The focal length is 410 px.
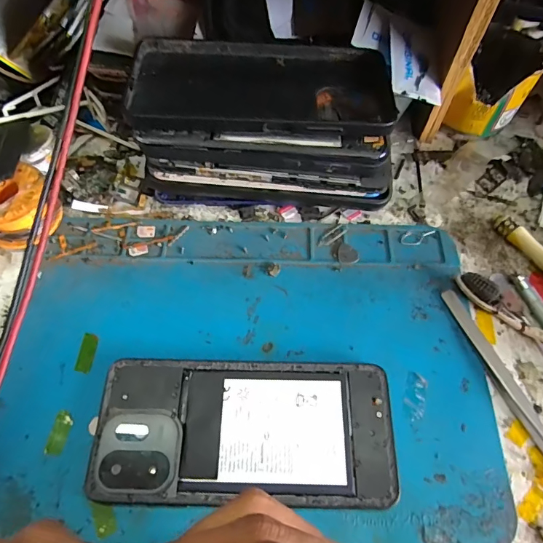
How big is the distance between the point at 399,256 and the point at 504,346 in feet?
0.282

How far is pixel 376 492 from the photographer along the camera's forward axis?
212 mm

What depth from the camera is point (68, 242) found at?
291mm

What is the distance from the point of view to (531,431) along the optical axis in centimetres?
23.5

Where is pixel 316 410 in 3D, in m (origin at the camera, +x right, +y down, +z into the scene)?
(0.026, 0.078, 0.232)

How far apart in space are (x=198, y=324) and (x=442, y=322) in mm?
156

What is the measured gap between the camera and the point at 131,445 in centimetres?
22.1

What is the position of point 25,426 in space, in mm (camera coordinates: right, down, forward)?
(-139, 88, 235)

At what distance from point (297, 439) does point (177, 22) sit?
30.5 cm

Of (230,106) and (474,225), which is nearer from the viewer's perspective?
(230,106)

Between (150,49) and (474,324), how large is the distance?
0.282m

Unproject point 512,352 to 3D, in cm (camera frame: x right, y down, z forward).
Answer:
(15.1, 5.1, 25.8)

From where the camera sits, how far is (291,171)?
26.6 centimetres

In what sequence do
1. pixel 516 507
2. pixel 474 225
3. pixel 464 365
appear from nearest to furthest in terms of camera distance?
1. pixel 516 507
2. pixel 464 365
3. pixel 474 225

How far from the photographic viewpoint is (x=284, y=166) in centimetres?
26.3

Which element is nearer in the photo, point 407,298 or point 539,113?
point 407,298

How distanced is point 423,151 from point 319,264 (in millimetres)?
141

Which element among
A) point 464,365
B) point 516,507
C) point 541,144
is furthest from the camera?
point 541,144

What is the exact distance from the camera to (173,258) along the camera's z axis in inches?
11.31

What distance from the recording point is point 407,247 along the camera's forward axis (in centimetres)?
29.1

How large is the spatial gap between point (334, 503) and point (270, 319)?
0.108 metres

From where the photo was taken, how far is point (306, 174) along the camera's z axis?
26.8cm

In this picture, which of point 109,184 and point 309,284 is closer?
point 309,284
